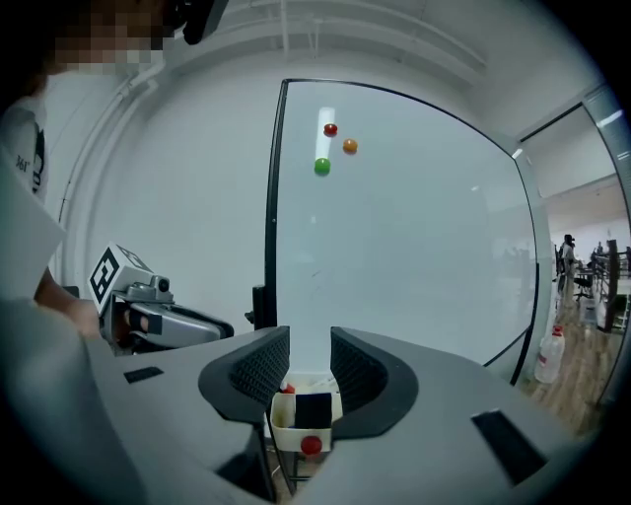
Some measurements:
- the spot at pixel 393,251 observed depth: 10.2in
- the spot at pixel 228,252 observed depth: 10.0in
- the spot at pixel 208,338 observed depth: 4.3in
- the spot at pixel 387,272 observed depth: 10.0in
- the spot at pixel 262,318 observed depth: 9.2in
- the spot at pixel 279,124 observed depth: 10.6in
